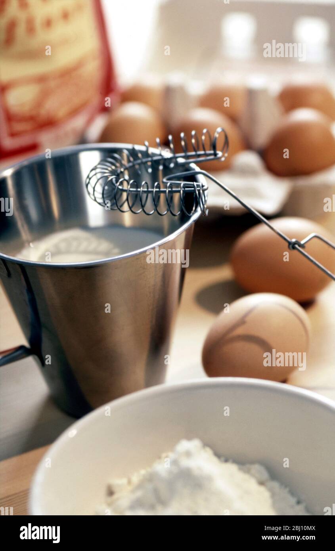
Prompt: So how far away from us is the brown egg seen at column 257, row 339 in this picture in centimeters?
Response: about 43.9 cm

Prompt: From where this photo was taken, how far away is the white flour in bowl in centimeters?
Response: about 35.9 cm

